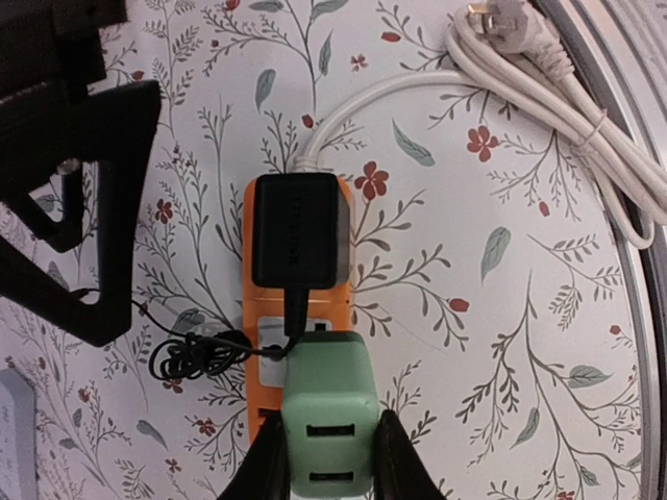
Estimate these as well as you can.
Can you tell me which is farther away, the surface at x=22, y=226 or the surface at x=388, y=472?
The surface at x=22, y=226.
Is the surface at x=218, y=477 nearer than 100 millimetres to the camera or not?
No.
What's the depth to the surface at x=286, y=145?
187 millimetres.
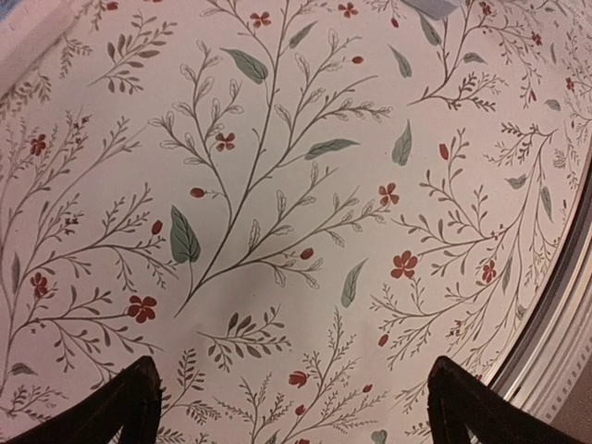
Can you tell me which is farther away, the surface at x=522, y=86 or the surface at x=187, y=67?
The surface at x=522, y=86.
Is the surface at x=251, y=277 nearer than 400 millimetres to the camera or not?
Yes.
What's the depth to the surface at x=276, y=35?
179 millimetres.
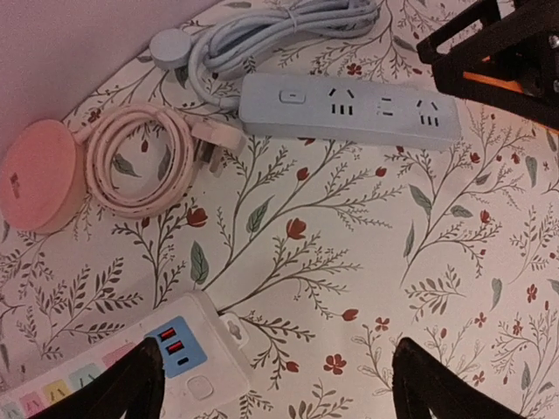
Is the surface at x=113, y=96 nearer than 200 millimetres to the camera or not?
No.
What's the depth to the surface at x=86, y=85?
234 millimetres.
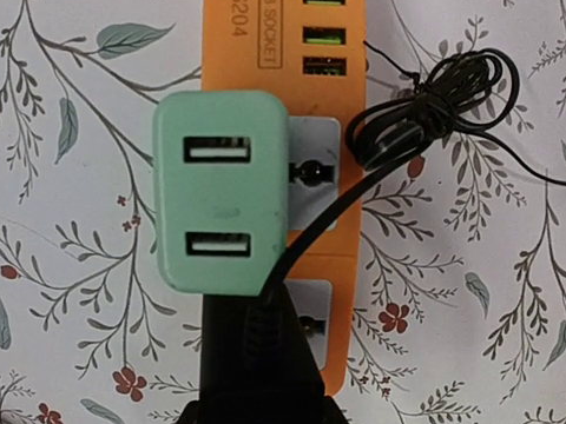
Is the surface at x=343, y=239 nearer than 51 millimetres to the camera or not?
No.
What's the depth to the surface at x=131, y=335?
162 millimetres.
